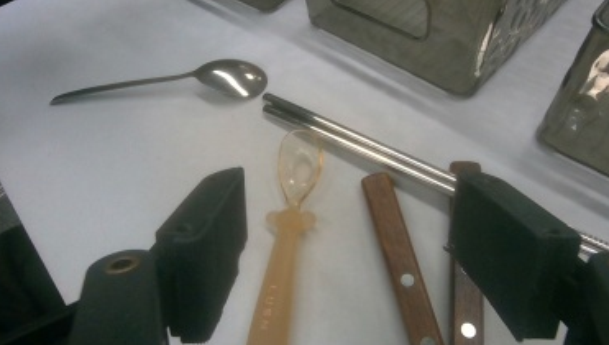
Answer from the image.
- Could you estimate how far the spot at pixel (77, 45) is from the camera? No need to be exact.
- Estimated at 34 cm.
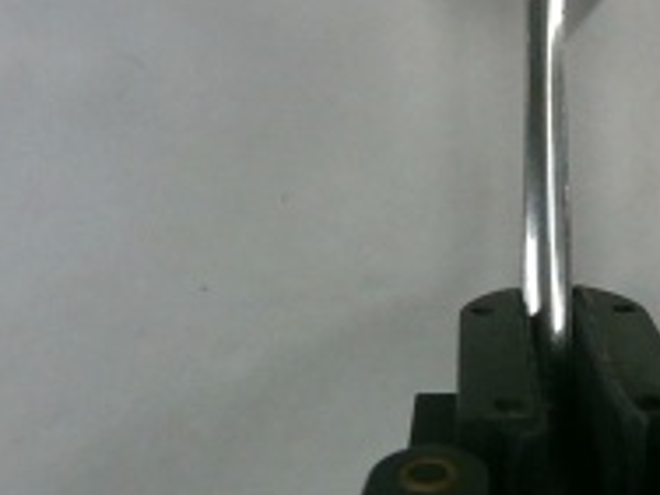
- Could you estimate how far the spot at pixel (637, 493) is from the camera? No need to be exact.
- Estimated at 7 cm.
